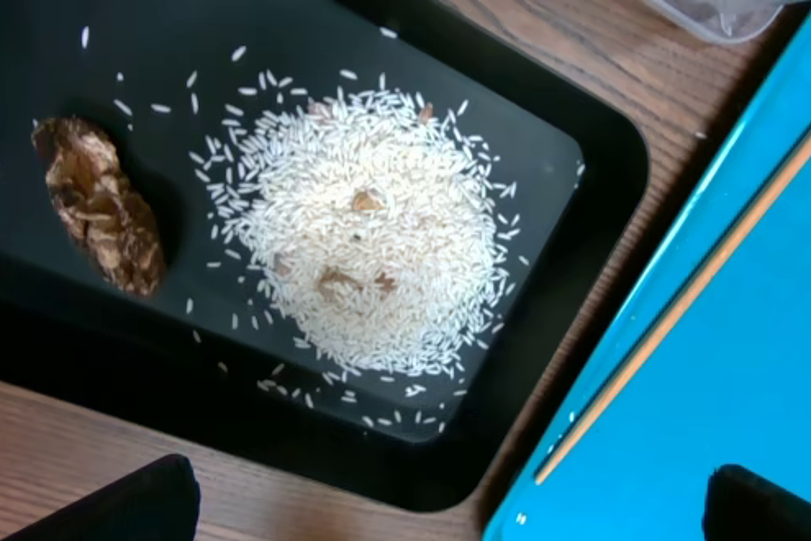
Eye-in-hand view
How far apart sideways are the gripper tips and the black tray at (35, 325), and in what direction? Tell me briefly.
17.2 cm to the left, more or less.
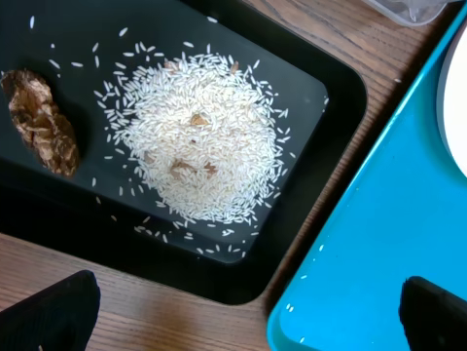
How far apart sideways are the gripper tips and the black tray at (2, 193), and in what direction? Tell me briefly.
17.2 cm to the left, more or less.
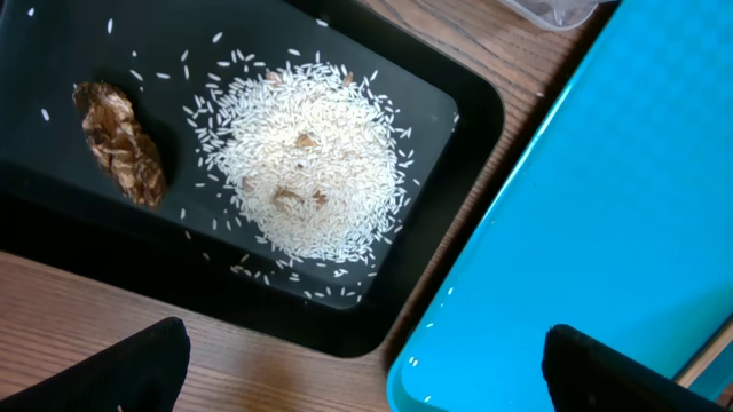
How far apart sideways are the gripper tips and the black tray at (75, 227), and in what direction? Tell me briefly.
17.2 cm to the left, more or less.
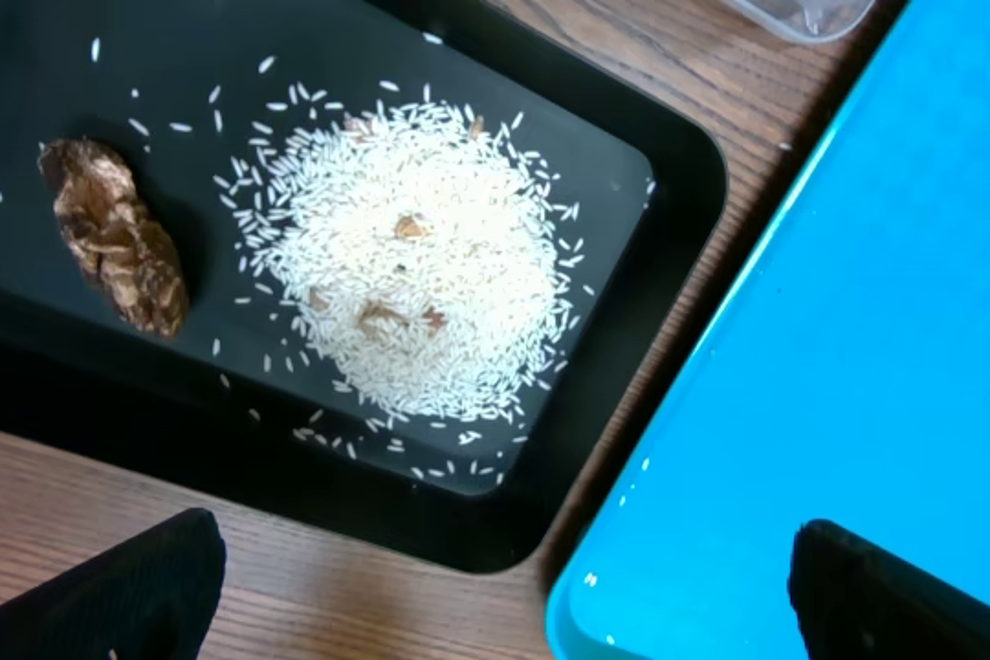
How far apart sideways are the gripper tips and the black tray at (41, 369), and in what direction? Tell me briefly.
17.3 cm to the left, more or less.
